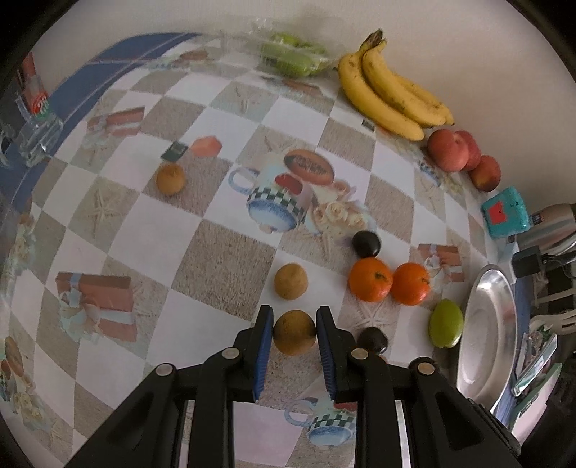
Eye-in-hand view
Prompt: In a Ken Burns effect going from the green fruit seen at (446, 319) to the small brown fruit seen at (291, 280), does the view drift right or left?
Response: Left.

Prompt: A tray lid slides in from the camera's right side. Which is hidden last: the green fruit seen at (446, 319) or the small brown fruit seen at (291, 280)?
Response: The small brown fruit.

